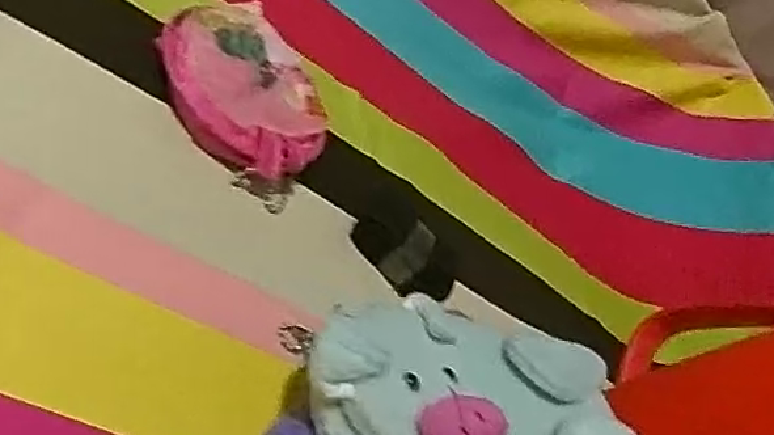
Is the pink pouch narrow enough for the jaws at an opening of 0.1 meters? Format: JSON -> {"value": true}
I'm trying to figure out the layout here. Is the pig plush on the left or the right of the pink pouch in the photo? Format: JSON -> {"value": "right"}
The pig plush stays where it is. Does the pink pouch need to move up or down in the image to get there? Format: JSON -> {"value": "down"}
